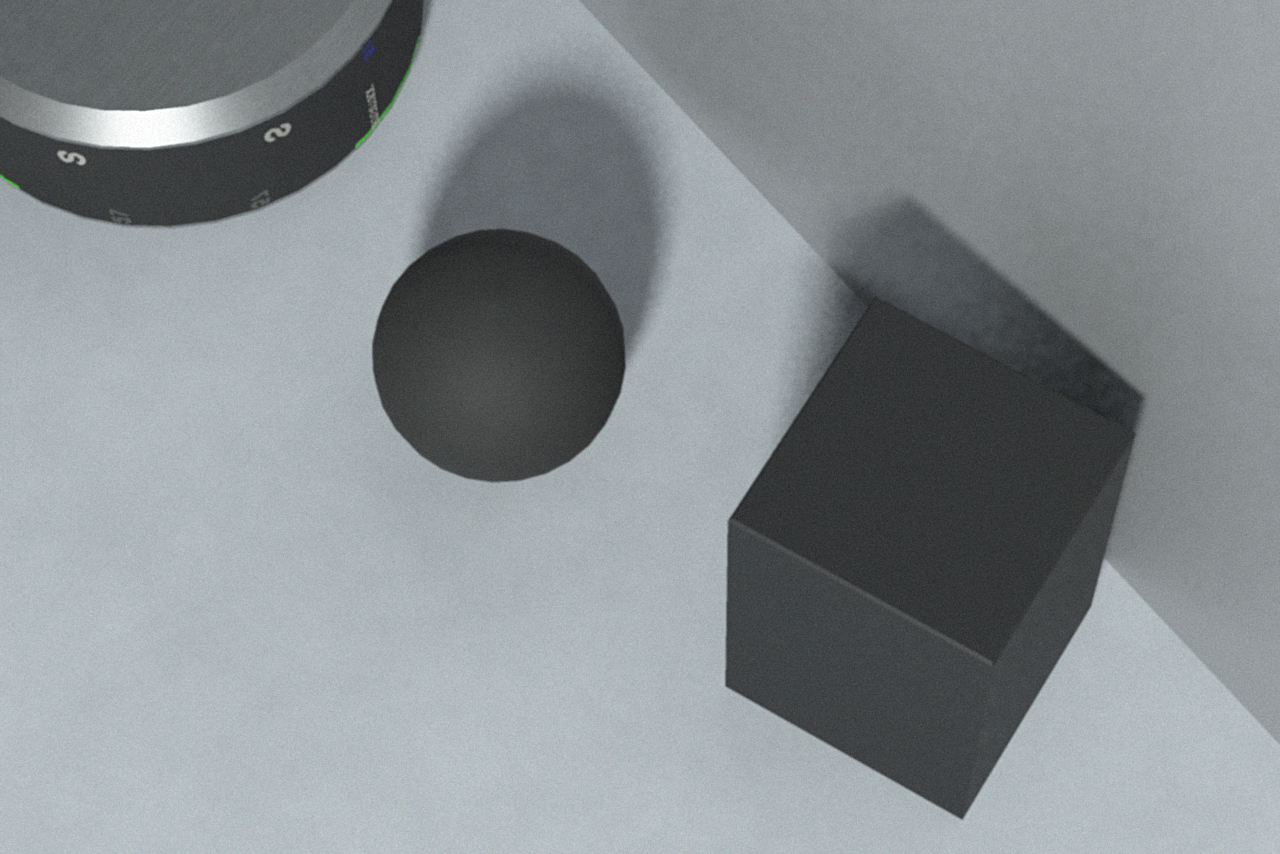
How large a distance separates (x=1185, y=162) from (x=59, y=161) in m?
0.200

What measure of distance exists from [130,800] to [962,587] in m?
0.140

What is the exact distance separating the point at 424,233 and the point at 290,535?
5.8cm

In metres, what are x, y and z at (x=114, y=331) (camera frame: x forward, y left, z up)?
(0.580, 0.086, 0.016)

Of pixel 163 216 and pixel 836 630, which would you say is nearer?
pixel 836 630

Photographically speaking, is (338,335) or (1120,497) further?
(338,335)

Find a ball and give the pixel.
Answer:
(498,355)

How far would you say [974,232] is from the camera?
1.715 feet

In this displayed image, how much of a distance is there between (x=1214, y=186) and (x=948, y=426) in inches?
2.59

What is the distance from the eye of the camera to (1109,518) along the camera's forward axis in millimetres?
520

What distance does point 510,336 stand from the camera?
53.5 centimetres

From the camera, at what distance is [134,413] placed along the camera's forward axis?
573 mm

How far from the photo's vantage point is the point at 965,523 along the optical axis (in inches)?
19.37

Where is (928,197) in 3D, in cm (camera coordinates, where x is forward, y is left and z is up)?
(52.9, -4.3, 3.4)

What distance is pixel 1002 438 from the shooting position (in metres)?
0.498

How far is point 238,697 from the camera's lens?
0.552 meters

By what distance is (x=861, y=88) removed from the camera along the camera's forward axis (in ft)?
1.722

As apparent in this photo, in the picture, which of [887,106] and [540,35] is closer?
[887,106]
